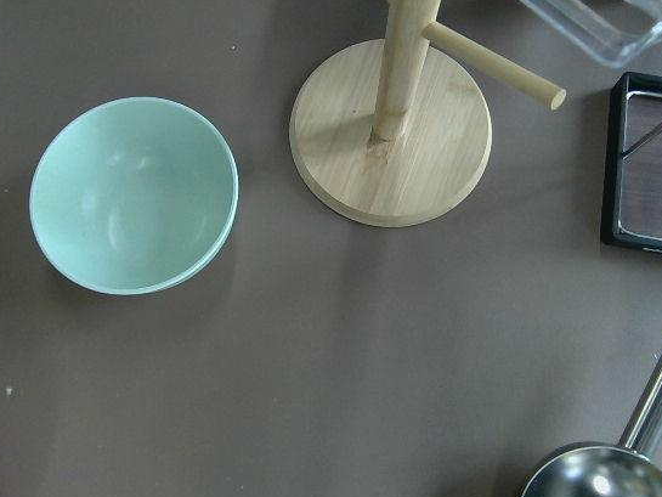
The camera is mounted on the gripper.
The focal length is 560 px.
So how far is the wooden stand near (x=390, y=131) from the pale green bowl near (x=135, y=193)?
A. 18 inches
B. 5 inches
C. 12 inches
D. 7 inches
D

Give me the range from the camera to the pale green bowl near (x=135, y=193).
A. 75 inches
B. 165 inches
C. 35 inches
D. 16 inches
D

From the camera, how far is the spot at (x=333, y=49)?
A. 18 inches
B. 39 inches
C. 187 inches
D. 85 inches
A

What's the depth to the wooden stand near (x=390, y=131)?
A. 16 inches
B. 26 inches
A

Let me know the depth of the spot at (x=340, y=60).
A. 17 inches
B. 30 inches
A

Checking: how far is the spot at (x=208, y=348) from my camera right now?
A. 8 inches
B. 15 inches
B

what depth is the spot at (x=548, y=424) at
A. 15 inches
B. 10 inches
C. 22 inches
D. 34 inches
A

